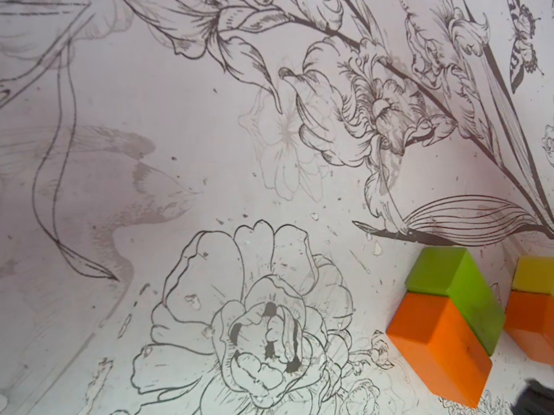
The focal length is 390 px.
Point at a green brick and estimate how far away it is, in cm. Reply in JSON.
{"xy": [444, 274], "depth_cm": 21.9}
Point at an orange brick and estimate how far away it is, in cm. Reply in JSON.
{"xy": [428, 331], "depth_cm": 20.4}
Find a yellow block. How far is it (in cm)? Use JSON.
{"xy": [543, 276], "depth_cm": 29.4}
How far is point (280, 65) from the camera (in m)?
0.185
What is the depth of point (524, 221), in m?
0.327
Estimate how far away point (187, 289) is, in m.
0.154
